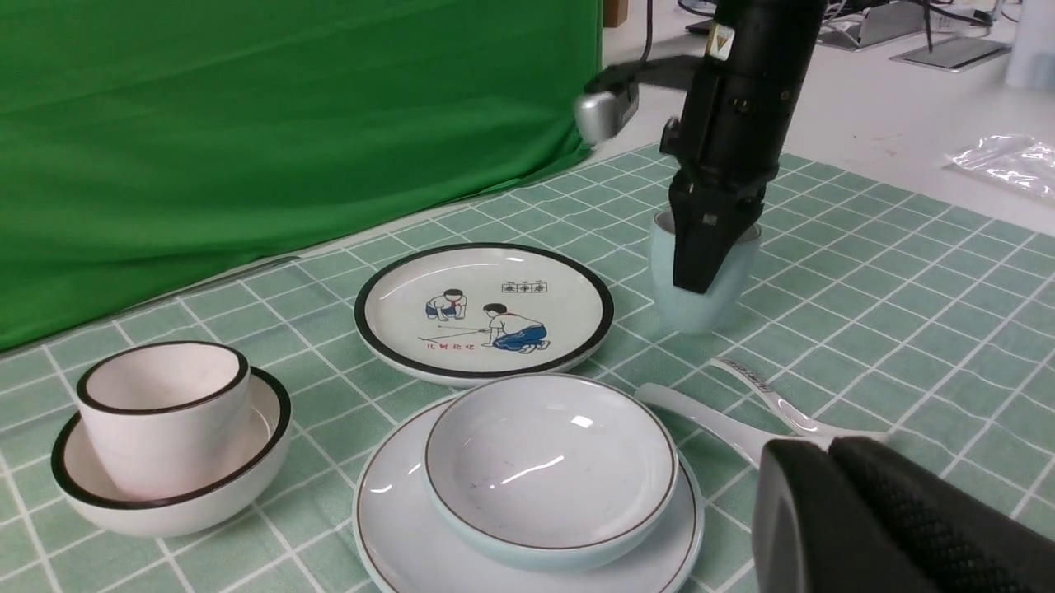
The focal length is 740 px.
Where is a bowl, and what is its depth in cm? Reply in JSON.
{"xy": [550, 464], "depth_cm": 42.9}
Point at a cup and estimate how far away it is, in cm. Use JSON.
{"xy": [188, 414], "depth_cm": 34.5}
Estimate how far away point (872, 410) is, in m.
0.493
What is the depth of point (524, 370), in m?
0.482
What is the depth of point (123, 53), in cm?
52.0
